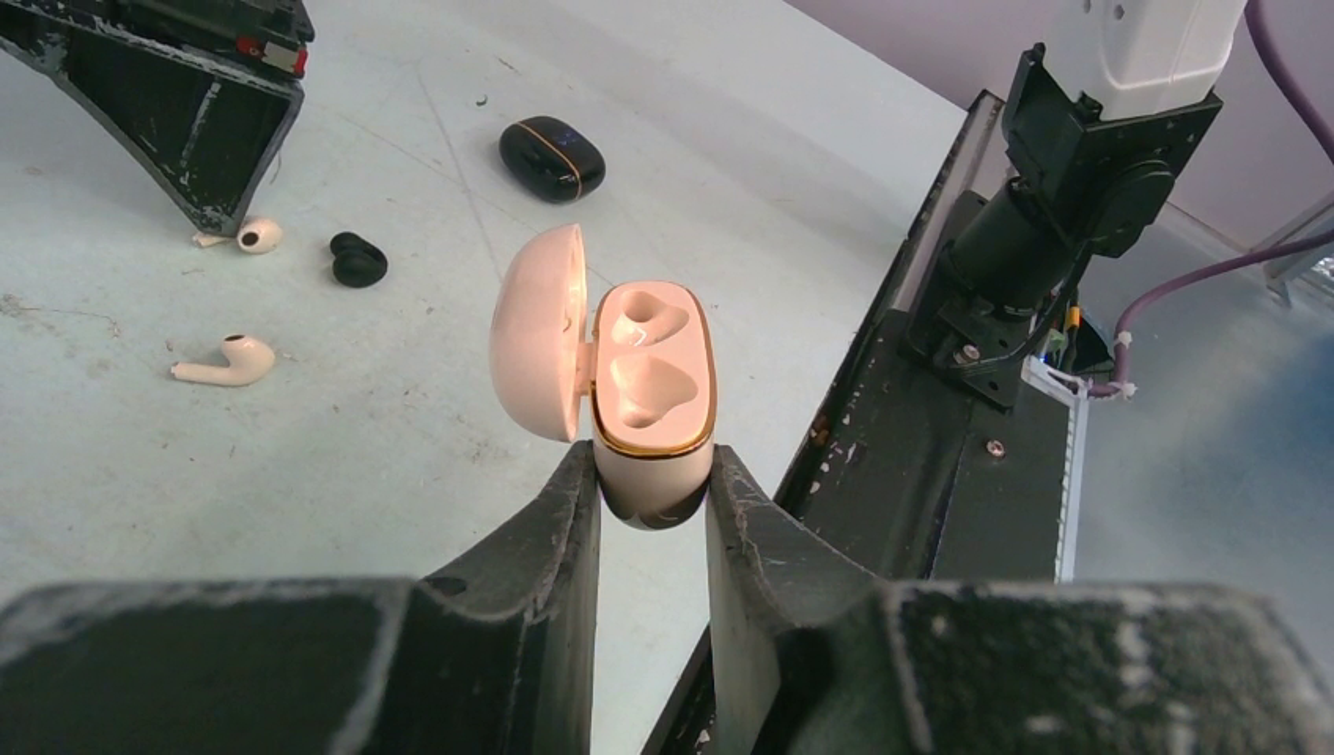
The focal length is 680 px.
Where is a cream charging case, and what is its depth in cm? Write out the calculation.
Pixel: (641, 368)
Endpoints: (509, 268), (712, 459)
Size in pixels = √((712 - 509)² + (459 - 268)²) = 279 px
Real size ≈ 5.1 cm
Depth = focal length · real size / size in pixels = 680 · 5.1 / 279 = 12.4 cm
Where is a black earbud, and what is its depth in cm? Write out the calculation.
Pixel: (359, 258)
Endpoints: (335, 259), (386, 259)
Size in pixels = 386 - 335 = 51 px
Real size ≈ 2.0 cm
Depth = focal length · real size / size in pixels = 680 · 2.0 / 51 = 26.7 cm
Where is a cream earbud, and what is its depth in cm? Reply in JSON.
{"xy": [247, 353], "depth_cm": 23.9}
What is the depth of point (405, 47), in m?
0.396
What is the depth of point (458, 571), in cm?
8.1
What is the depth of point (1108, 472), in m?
0.370
